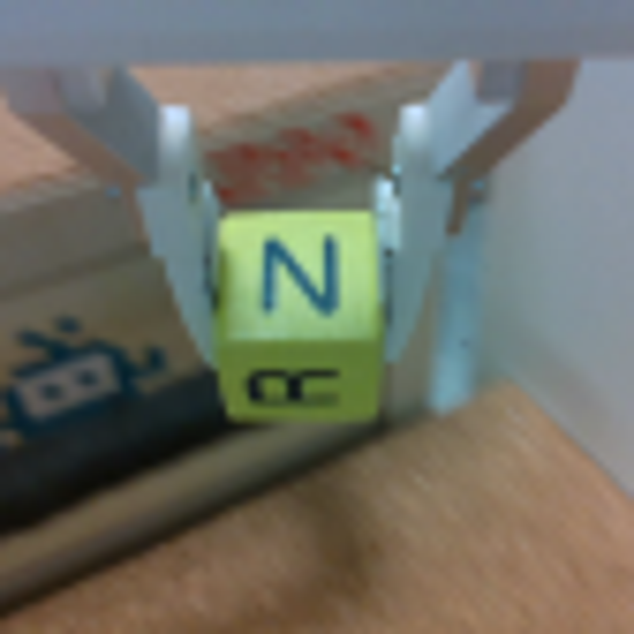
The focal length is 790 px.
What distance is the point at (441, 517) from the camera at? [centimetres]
45.5cm
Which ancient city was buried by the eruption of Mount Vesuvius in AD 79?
Pompeii
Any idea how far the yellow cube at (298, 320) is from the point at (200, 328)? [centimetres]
2.4cm
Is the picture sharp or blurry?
The picture is rather blurry, with little fine detail visible.
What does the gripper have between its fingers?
It has a yellow-green cube with letters on its faces.
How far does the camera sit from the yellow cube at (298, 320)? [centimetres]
17.9cm
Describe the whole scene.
Two pale gripper fingers reach down from the top of the view with a yellow-green lettered cube between them. Behind it is a light-coloured surface with red markings and a blue and white cartoon figure with a squarish head. A brown surface fills the lower part of the view, and there is a pale, plain surface on the right.
